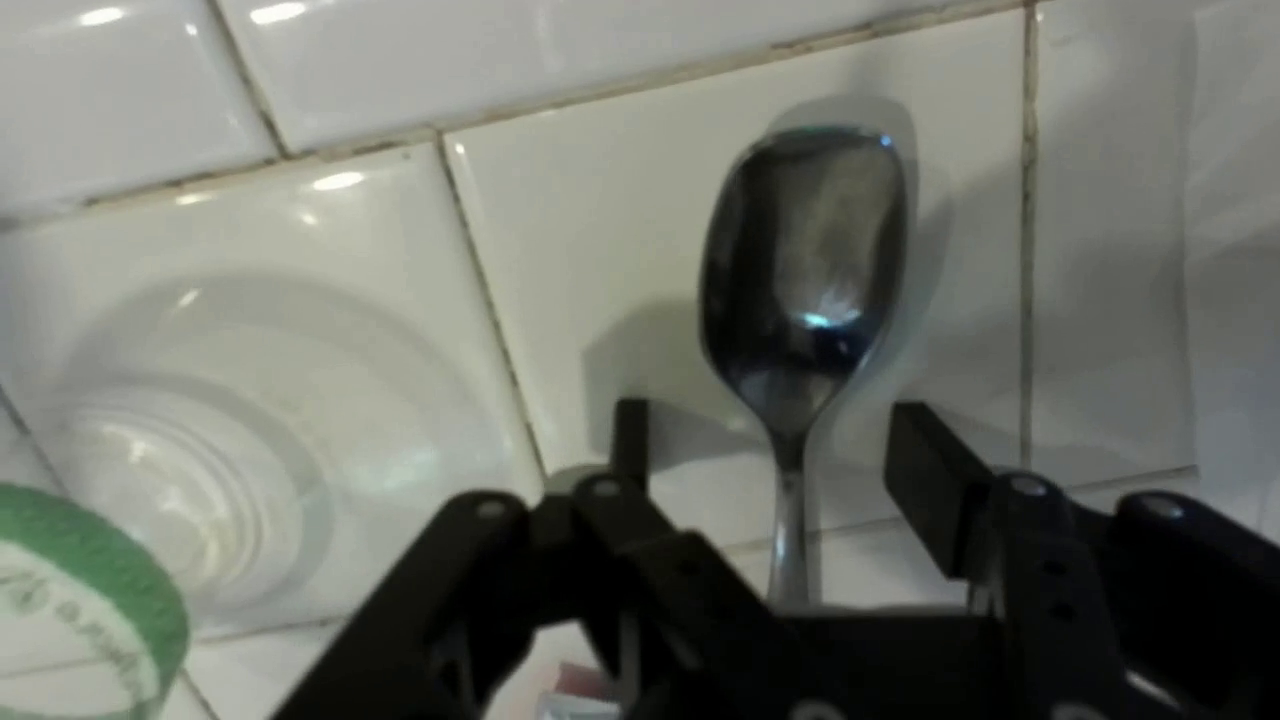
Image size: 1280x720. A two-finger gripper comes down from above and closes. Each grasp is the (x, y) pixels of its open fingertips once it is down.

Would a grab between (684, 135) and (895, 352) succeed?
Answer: Yes

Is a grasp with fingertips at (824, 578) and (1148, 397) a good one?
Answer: No

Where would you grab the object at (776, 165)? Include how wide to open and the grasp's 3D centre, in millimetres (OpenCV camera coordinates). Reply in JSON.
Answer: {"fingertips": [[598, 300], [982, 232]], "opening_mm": 75, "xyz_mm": [28, -18, 143]}

